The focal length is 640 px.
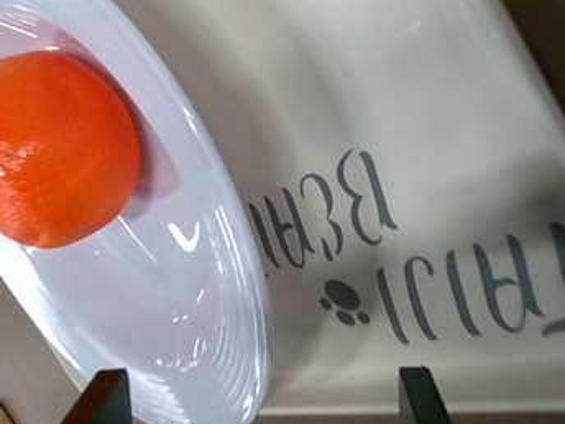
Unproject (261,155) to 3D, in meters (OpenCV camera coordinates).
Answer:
(-0.007, -0.020, 0.221)

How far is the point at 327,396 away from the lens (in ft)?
0.839

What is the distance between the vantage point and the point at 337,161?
0.649 ft

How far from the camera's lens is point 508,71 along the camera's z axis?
145mm

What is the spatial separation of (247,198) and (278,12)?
0.076 m

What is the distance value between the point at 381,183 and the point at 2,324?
453 mm

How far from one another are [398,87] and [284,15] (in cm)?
4.1

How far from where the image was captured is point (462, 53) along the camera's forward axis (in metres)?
0.152

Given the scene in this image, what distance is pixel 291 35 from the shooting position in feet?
0.607

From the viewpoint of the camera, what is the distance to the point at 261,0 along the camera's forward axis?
18.6cm

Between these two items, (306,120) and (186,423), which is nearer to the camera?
(306,120)

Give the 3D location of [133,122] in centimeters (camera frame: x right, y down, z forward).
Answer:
(-5.8, -3.5, 24.8)

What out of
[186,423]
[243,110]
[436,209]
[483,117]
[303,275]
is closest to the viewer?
[483,117]

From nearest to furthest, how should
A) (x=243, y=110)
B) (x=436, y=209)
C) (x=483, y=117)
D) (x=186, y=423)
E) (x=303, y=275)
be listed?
(x=483, y=117), (x=436, y=209), (x=243, y=110), (x=303, y=275), (x=186, y=423)

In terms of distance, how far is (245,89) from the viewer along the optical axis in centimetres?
20.9

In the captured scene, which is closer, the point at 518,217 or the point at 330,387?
the point at 518,217

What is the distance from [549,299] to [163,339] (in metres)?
0.185

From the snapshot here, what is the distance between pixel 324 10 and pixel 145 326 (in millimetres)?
195

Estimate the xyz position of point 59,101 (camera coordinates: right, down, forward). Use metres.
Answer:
(-0.079, -0.040, 0.227)

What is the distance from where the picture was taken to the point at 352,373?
0.802ft

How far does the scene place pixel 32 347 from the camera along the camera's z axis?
0.517 metres

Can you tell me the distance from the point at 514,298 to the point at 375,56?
78mm

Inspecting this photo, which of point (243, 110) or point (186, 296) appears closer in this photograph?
point (243, 110)
